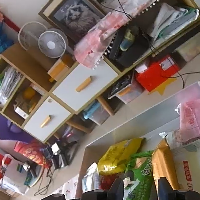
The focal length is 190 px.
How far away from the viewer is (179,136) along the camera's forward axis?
21.4 centimetres

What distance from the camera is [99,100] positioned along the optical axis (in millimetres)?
1164

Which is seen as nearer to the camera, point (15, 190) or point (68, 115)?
point (68, 115)

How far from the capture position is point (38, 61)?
45.09 inches

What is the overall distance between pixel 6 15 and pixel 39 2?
0.878 ft

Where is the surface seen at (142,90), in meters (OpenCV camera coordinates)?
(0.247, -0.056, 1.117)

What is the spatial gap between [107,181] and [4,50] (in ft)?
3.910

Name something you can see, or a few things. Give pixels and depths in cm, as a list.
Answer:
- box (139, 118): 31.6 cm
- yellow packet (118, 155): 28.1 cm
- orange packet (165, 167): 18.5 cm
- green packet (138, 185): 20.8 cm

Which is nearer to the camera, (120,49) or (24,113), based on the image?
(120,49)

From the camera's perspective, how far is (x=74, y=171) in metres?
1.154

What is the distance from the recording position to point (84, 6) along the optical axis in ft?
3.543

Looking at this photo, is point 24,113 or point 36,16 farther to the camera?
point 24,113

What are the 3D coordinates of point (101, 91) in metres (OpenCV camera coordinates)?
(0.007, -0.048, 1.098)

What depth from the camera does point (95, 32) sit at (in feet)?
3.208

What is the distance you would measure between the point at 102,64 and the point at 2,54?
1.964 ft

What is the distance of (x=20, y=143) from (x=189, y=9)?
1476 millimetres

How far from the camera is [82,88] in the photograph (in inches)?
42.56

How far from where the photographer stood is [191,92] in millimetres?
263
